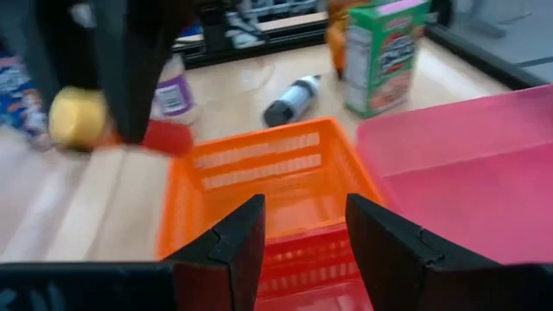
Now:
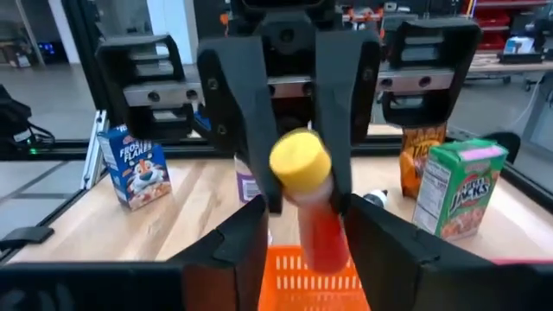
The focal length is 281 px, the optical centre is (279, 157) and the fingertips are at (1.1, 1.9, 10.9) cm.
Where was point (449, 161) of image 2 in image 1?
[368, 20]
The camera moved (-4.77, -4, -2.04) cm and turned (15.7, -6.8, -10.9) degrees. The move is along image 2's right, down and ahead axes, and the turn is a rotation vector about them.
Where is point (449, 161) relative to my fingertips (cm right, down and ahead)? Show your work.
In image 1: (368, 20)
Lens distortion: small
Without the rotation = (368, 20) rotated by (-15.7, 6.8, 10.9) degrees = (414, 122)
Shift in y = 122 − 161 = -39 px
Pixels from centre = 122 − 157 = -35 px
Depth = (focal length × move down − pixels from centre × move ahead) ÷ shift = (281 × (-4) − (-35) × (-2.04)) ÷ (-39) = (-1124 − 71.4) ÷ (-39) = -1195.4 ÷ (-39) = 30.7 cm
Right of the camera ≈ 18.8 cm
Down from the camera ≈ 0.4 cm
Offset = (right, down, depth) − fingertips = (18.8, 0.4, 30.7) − (1.1, 1.9, 10.9) = (17.7, -1.5, 19.8) cm
Is that point where the fingertips would close? no
